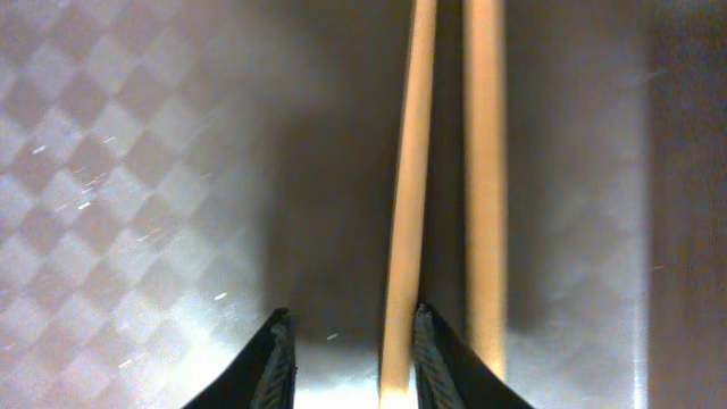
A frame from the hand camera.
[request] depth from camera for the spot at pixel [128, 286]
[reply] About 10.4 cm.
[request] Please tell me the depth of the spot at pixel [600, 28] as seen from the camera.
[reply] About 8.7 cm.
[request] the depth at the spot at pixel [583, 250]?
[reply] About 9.2 cm.
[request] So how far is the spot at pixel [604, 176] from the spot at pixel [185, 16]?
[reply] About 11.4 cm.
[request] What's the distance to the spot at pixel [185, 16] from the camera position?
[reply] About 9.6 cm.
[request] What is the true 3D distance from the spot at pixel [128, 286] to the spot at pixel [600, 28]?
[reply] About 14.0 cm.
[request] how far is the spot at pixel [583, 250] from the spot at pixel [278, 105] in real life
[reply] About 8.6 cm.
